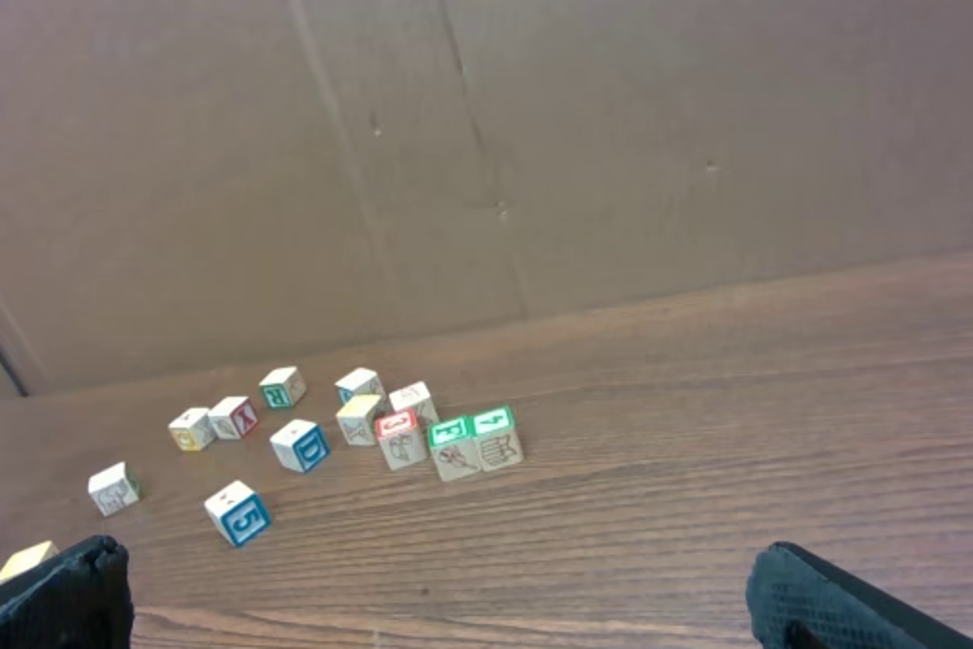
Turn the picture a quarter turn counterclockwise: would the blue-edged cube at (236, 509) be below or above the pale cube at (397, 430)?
below
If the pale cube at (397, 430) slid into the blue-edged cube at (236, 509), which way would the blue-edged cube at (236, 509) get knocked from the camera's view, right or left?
left
